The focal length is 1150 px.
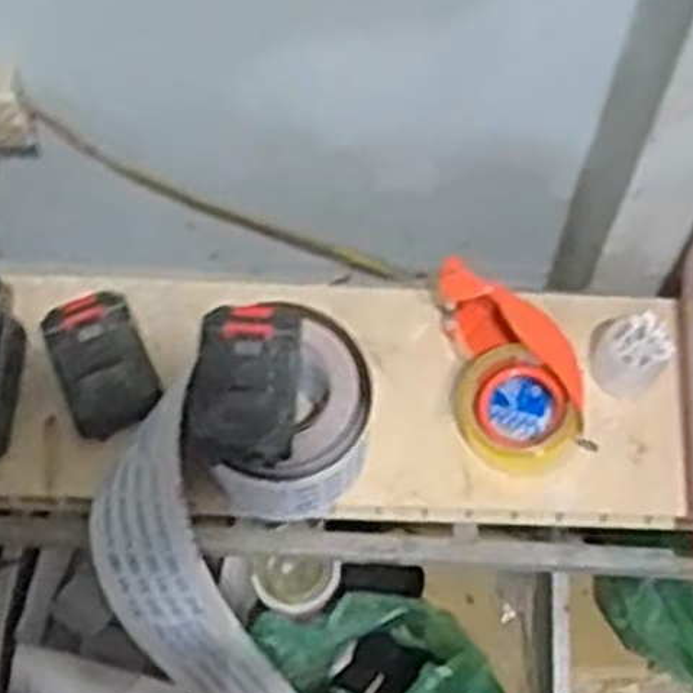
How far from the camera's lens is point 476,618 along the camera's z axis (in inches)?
54.82

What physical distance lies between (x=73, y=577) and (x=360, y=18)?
30.72 inches

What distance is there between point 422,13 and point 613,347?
0.32 m

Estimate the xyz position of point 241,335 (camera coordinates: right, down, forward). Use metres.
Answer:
(-0.076, -0.008, 0.843)

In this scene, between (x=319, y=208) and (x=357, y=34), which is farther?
(x=319, y=208)

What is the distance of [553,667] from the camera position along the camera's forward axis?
1.25 meters

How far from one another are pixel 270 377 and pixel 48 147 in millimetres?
401

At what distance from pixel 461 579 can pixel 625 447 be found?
0.48 m

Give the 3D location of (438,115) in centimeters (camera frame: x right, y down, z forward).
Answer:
(8.5, -21.3, 105.3)

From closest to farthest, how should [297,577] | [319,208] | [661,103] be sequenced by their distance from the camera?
1. [661,103]
2. [319,208]
3. [297,577]

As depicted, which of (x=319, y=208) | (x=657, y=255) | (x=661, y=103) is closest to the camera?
(x=661, y=103)

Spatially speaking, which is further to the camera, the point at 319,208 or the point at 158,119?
the point at 319,208

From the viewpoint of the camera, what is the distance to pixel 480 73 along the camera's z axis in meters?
1.00

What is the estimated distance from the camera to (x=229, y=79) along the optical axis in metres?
1.02

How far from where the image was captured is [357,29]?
962 mm

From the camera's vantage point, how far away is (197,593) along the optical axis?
935 mm

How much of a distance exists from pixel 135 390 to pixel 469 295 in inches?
11.20

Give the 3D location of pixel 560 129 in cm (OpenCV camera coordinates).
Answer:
(20.0, -20.3, 106.4)

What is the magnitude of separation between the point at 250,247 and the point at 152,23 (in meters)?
0.34

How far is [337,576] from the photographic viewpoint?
131.1cm

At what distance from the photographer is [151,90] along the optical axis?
1037mm

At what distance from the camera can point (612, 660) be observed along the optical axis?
4.537ft
